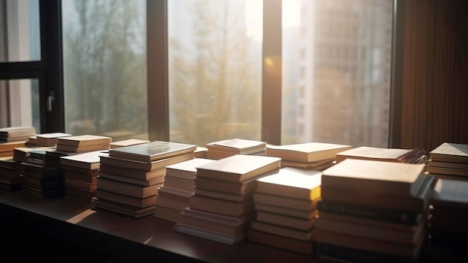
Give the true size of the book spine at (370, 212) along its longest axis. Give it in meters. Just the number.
0.208
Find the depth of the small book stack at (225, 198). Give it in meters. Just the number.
1.408
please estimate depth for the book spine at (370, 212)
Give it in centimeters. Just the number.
124.5
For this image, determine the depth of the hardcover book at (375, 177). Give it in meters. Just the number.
1.250
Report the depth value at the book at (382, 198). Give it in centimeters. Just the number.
123.5
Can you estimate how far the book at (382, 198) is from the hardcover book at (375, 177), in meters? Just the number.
0.045
